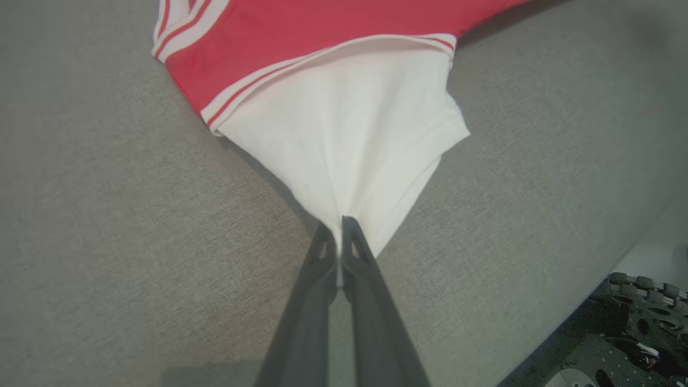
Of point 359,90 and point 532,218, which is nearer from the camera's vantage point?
point 359,90

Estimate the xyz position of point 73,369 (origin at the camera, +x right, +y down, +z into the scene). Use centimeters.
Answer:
(-13.8, 9.4, 12.8)

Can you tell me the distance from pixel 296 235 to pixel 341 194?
0.180 feet

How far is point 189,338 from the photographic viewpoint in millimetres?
140

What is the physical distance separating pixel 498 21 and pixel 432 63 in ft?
0.418

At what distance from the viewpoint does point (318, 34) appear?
179 millimetres

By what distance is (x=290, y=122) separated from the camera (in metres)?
0.140

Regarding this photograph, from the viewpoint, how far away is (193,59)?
0.174m

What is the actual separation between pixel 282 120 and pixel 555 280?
0.213 metres

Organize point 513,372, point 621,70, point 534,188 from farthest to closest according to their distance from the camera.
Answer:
point 621,70 → point 534,188 → point 513,372

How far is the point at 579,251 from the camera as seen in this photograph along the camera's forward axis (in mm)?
193

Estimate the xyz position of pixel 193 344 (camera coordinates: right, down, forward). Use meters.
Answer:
(-0.079, 0.084, 0.139)

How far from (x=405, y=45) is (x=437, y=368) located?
7.82 inches

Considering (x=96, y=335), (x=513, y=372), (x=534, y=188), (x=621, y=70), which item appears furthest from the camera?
(x=621, y=70)

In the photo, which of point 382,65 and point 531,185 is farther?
point 531,185

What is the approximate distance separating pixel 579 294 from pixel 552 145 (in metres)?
0.113

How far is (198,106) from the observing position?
165 millimetres

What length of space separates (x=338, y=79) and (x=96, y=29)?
205 millimetres

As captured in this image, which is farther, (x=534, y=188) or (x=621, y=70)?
(x=621, y=70)

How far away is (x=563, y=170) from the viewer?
206 millimetres

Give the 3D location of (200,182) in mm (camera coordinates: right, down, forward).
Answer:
(-86, -3, 162)

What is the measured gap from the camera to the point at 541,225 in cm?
19.1

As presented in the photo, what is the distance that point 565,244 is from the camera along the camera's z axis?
192 millimetres
